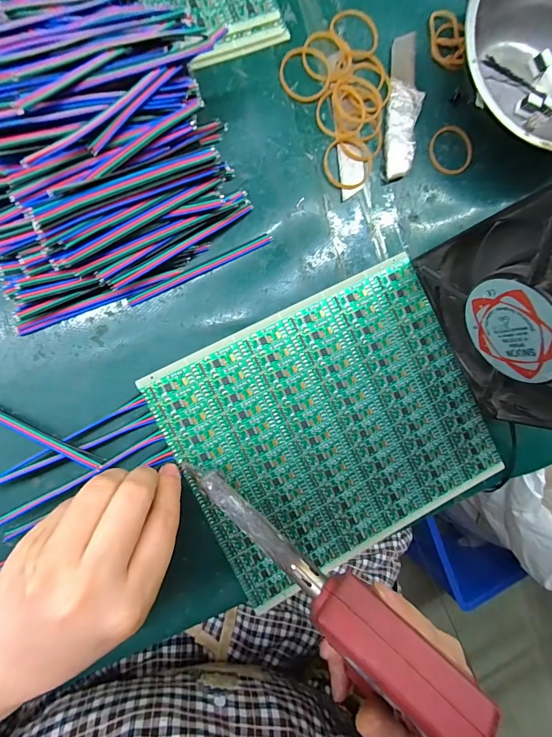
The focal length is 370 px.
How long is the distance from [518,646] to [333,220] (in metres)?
1.576

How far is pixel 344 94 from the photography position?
0.789 ft

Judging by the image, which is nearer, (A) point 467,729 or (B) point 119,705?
(A) point 467,729

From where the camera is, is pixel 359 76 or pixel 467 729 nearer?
pixel 467 729

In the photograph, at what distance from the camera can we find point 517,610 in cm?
119.1

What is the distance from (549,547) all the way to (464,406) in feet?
1.788

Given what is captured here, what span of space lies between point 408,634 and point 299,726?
102mm

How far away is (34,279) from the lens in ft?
0.652

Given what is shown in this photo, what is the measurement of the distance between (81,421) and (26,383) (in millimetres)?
37

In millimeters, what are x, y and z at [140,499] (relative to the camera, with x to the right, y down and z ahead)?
(-64, 61, 174)

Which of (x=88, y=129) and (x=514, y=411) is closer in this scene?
(x=88, y=129)

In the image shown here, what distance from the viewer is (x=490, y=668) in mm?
1209

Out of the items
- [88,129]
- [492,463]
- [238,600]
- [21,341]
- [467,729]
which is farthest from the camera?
[492,463]

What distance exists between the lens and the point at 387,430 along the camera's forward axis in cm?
25.0

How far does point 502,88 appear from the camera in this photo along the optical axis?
26.2 centimetres

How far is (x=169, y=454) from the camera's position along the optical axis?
8.92 inches

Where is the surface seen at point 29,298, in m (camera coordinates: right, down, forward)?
(-0.135, -0.038, 0.202)

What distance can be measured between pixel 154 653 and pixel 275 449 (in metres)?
0.189

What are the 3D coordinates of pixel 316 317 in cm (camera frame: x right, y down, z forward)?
(2.7, -3.3, 24.2)

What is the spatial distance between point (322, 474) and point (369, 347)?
0.089m

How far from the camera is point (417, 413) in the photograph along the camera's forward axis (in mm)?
252

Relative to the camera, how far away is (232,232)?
233 mm

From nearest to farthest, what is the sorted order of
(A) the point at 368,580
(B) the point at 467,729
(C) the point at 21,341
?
(B) the point at 467,729
(C) the point at 21,341
(A) the point at 368,580
